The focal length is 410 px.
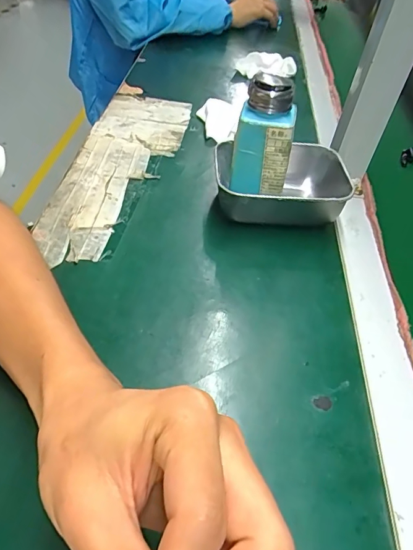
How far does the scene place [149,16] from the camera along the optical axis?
0.747m

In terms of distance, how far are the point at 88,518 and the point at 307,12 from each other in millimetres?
1244

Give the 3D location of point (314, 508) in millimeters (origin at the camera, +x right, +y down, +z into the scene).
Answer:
(64, 137, 241)

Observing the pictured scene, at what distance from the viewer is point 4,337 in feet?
0.783

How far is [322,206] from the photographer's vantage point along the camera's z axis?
38.9 centimetres

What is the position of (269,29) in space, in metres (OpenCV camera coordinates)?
(0.141, -0.549, 0.916)

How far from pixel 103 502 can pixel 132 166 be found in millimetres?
397

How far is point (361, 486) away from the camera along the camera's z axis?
0.833ft

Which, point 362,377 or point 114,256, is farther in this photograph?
point 114,256

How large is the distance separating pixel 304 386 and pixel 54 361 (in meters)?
0.177

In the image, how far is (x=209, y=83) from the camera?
2.305 feet

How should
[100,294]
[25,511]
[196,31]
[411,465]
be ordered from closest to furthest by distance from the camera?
[25,511], [411,465], [100,294], [196,31]

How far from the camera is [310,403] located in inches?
11.35

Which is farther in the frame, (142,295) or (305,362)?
(142,295)

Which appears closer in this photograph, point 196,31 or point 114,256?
point 114,256

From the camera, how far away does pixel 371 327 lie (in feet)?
1.130

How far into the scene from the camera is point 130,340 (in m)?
0.317

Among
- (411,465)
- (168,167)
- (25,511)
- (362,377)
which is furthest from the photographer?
(168,167)

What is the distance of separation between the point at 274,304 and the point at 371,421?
117mm

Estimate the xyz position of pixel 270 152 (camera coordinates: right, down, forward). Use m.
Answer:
(0.058, -0.112, 0.374)

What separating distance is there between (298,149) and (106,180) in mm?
217

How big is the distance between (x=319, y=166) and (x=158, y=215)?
0.187 metres

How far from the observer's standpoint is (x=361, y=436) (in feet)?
0.905
